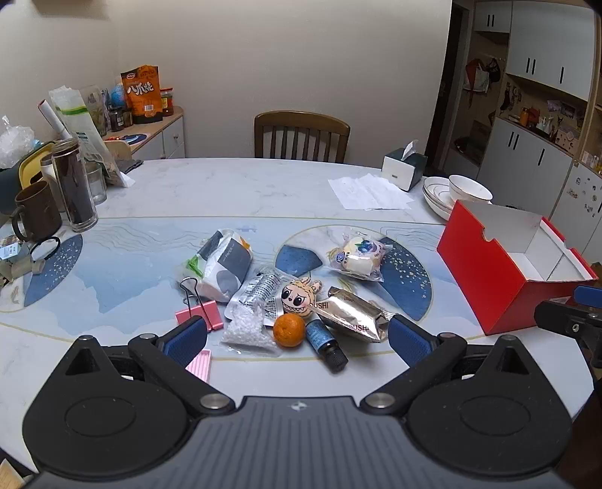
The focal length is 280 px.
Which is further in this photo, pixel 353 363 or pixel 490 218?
pixel 490 218

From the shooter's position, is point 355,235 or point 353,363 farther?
point 355,235

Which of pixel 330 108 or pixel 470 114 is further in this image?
pixel 470 114

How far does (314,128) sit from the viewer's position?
1.27 meters

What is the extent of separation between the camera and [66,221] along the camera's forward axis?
460 mm

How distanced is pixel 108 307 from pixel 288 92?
1.23 metres

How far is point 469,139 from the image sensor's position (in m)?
2.48

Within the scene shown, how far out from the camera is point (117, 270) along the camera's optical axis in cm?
37.4

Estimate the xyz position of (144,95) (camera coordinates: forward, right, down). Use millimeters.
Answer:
(936, -655, -662)

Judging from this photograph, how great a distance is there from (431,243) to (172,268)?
1.527ft

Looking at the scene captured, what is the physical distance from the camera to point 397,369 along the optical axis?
294 millimetres

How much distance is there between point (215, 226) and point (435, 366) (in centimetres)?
46.1

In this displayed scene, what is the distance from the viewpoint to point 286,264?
1.395 ft

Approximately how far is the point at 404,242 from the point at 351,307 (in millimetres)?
258

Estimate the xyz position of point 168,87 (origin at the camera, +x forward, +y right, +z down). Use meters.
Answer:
(1.099, -0.633, -0.795)

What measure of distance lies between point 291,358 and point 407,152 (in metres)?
0.60

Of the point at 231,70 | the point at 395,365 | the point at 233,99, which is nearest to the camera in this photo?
the point at 395,365

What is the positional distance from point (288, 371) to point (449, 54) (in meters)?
3.53

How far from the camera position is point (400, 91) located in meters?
1.21

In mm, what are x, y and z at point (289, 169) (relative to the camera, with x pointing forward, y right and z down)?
(716, -23, -212)

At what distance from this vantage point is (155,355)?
0.257 feet

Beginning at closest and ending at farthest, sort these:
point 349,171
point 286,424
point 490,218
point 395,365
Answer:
1. point 286,424
2. point 395,365
3. point 490,218
4. point 349,171

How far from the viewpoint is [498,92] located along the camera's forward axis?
198.6 cm
